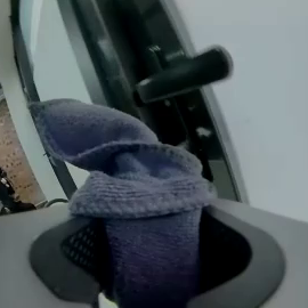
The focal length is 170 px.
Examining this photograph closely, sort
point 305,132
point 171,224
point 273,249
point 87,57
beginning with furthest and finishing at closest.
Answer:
point 87,57
point 305,132
point 171,224
point 273,249

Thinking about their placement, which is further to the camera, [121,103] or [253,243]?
[121,103]

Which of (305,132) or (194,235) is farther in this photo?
(305,132)

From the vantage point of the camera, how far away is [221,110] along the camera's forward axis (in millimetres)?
189

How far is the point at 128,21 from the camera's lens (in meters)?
0.189

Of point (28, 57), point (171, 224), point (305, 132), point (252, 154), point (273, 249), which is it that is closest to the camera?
point (273, 249)

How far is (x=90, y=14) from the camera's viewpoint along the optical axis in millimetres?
196

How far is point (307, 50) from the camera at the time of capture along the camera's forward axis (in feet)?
0.320

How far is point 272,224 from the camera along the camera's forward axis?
0.072 meters

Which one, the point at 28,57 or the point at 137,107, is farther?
the point at 28,57

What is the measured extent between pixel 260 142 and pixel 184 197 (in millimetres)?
146

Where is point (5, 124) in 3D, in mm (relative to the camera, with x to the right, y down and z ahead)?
(-2980, -413, 2788)

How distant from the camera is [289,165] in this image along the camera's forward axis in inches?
6.47

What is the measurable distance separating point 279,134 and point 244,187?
0.090 meters

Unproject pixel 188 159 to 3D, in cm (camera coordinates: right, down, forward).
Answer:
(1.9, 0.3, 9.2)

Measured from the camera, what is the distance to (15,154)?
2936 millimetres

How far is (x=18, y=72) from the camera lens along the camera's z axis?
193.4 cm

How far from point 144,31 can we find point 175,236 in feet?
0.735

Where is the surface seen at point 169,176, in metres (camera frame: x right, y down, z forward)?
(0.008, 0.012, 0.090)

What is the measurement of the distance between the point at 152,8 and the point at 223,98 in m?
0.144

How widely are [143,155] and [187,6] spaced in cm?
18.1

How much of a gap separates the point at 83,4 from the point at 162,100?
8.20 inches

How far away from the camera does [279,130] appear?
0.154 meters
